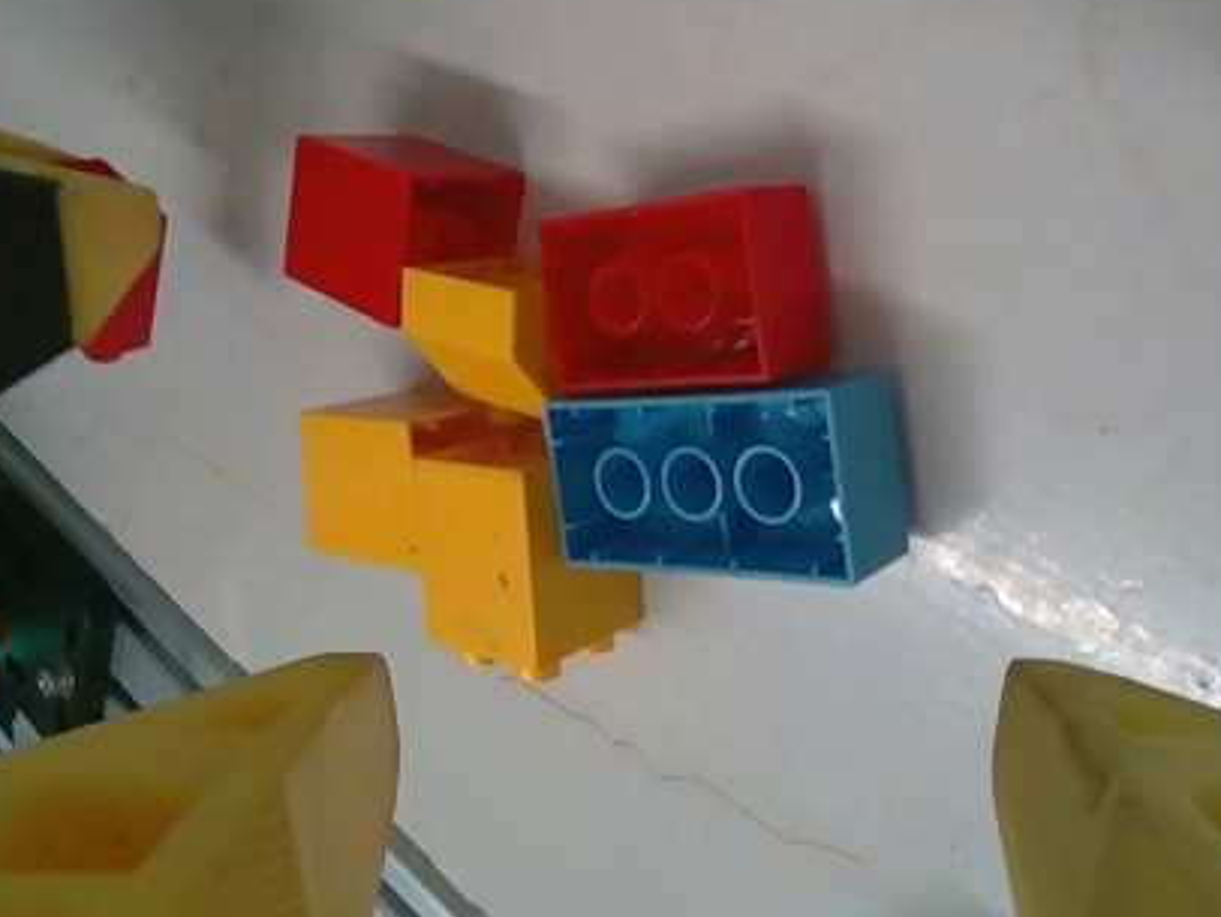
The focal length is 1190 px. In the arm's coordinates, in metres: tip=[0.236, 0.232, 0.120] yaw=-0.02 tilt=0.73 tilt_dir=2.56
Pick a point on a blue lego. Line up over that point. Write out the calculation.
Blue lego: pixel (783, 479)
Where the gripper would land: (1122, 459)
Gap right in the image ≈ -0.049 m
Gap up in the image ≈ -0.008 m
Image right, in the arm's axes = (cos(yaw), sin(yaw)) = (cos(-0.02), sin(-0.02)) = (1.000, -0.020)
Image up, in the arm's axes = (-sin(yaw), cos(yaw)) = (0.020, 1.000)
Move = gap right × image right + gap up × image up = -0.049 × (1.000, -0.020) + (-0.008) × (0.020, 1.000) = (-0.049, -0.007) m
New position = tip + move = (0.236, 0.232) + (-0.049, -0.007) = (0.187, 0.225) m
Distance to move = √((-0.049)² + (-0.007)²) = 0.049 m
Already lined up (within 0.02 m)? 0.049 ≥ 0.02, so no
